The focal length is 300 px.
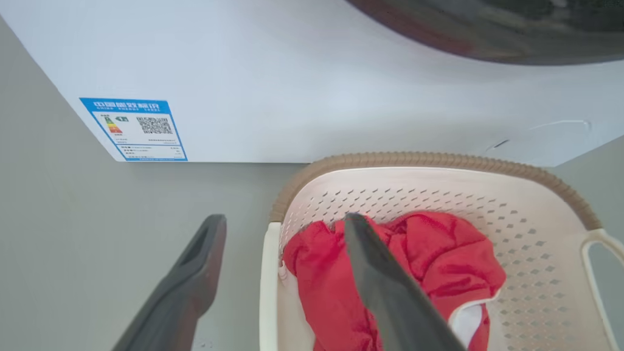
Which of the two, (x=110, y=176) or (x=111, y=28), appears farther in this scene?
(x=110, y=176)

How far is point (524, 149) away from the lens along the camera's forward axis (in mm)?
408

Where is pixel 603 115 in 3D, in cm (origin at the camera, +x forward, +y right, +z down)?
(33.7, 31.3, -6.5)

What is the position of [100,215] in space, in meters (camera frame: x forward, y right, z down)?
(0.310, -0.235, 0.044)

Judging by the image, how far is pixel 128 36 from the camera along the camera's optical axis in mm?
188

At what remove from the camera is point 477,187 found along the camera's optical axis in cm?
30.9

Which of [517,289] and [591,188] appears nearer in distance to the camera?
[517,289]

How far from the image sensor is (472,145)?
384 millimetres

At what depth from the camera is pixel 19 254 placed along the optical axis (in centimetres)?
27.6

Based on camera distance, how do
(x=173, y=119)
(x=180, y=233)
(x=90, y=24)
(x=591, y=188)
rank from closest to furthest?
(x=90, y=24), (x=173, y=119), (x=180, y=233), (x=591, y=188)

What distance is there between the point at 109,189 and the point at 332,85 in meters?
0.272

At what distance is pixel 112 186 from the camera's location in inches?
12.80

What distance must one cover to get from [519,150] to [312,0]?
35.7 centimetres

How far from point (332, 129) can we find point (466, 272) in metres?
0.187

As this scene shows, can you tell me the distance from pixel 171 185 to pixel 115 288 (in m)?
0.125

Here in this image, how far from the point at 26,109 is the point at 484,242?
0.537m

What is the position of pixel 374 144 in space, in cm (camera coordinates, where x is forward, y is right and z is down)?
(35.0, 7.0, -3.5)

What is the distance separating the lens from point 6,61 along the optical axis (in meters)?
0.352

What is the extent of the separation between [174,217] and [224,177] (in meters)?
0.074

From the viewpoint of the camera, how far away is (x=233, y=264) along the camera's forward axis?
0.321 m

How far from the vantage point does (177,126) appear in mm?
273

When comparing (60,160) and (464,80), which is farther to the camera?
(60,160)

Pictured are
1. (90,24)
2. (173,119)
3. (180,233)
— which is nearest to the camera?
(90,24)
